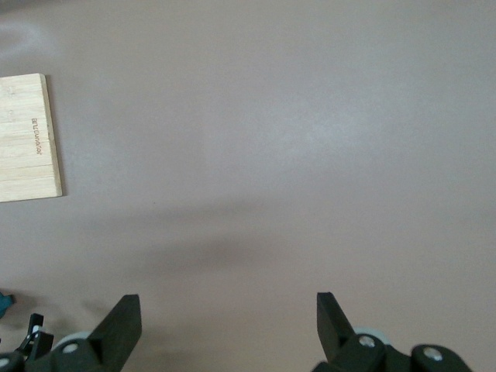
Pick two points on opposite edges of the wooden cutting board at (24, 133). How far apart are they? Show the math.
Real size ≈ 23.6 cm
Endpoints: (19, 76), (31, 198)
Apparent size = √((31 − 19)² + (198 − 76)²) = 123 px
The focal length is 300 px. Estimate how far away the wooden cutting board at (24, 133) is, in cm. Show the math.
Depth = focal length × real size ÷ apparent size = 300 × 23.6 ÷ 123 = 57.6 cm
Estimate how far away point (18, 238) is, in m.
0.611
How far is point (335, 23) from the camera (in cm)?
54.2
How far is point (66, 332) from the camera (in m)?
0.621
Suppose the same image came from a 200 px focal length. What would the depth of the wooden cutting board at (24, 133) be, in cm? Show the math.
Depth = focal length × real size ÷ apparent size = 200 × 23.6 ÷ 123 = 38.4 cm
